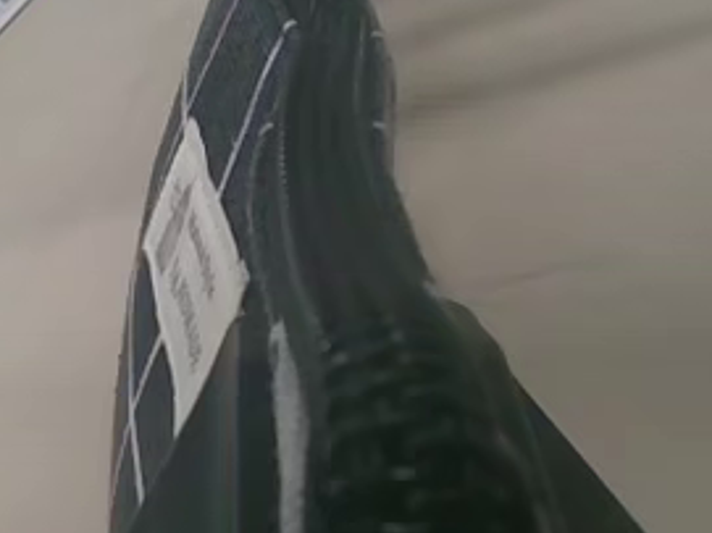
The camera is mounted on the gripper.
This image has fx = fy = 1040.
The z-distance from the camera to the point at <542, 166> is 22.2 cm.
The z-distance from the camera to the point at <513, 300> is 19.8 cm.
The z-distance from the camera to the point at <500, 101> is 25.0 cm.
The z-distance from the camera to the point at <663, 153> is 20.2 cm.
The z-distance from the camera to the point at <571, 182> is 21.3 cm.
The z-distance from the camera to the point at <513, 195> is 22.1 cm.
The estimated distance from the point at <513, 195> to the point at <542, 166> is 0.9 cm.
